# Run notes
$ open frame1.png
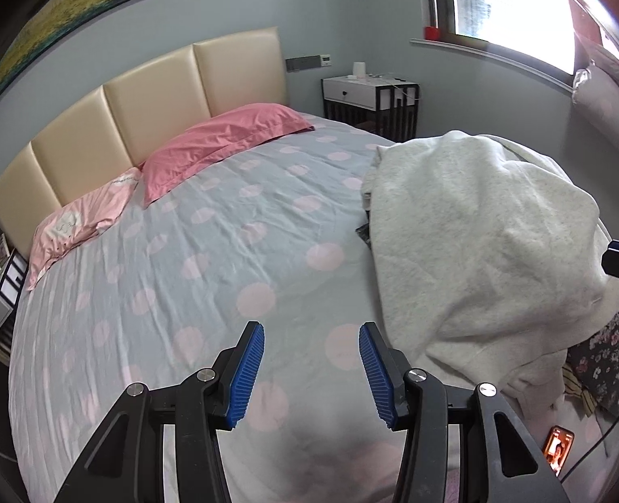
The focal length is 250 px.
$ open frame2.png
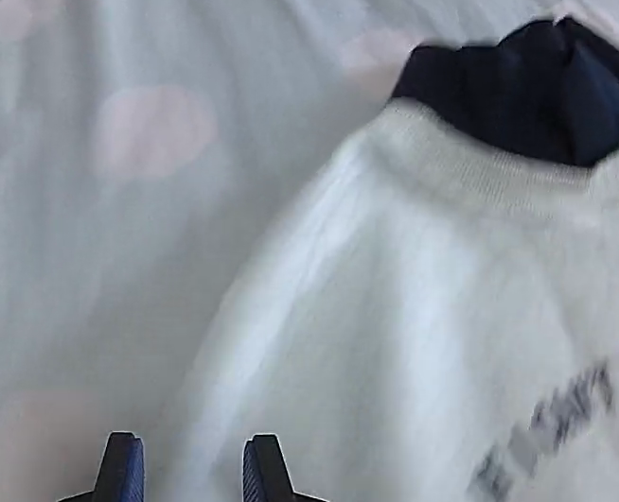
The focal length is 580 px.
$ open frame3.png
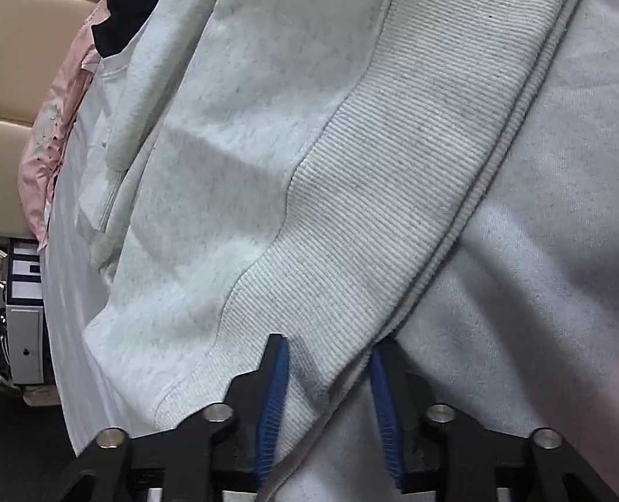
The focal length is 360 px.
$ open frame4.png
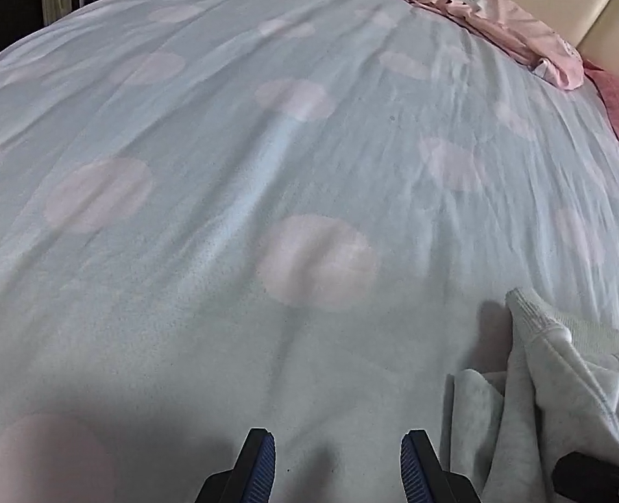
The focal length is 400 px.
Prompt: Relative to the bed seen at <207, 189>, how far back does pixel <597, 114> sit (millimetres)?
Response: 374

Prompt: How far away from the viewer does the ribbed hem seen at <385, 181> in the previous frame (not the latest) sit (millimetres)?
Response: 111

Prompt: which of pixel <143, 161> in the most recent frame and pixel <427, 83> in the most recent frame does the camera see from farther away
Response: pixel <427, 83> in the most recent frame

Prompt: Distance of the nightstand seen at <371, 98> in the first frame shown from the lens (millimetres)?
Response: 1115

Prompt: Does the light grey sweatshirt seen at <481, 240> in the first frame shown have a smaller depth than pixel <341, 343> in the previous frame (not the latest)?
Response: No

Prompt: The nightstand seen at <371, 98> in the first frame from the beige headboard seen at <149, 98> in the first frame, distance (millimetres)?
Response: 1120

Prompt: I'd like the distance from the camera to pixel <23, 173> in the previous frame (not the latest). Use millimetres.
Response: 806

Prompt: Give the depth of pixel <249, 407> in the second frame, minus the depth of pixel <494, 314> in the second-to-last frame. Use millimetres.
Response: 134

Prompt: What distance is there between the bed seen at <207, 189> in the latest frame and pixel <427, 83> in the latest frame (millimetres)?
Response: 304

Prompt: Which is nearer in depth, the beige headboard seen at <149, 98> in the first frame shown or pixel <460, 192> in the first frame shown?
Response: pixel <460, 192> in the first frame shown

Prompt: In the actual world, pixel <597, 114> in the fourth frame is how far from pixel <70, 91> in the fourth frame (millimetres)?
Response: 849

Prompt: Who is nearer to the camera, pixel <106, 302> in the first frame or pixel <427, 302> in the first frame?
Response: pixel <427, 302> in the first frame

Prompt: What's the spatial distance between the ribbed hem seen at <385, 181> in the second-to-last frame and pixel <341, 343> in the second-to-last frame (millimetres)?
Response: 54

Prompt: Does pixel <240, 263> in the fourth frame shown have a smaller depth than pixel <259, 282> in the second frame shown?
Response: Yes

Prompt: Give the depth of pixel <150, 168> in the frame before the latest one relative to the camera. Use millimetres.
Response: 177

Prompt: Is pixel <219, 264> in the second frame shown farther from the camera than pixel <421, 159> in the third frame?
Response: Yes

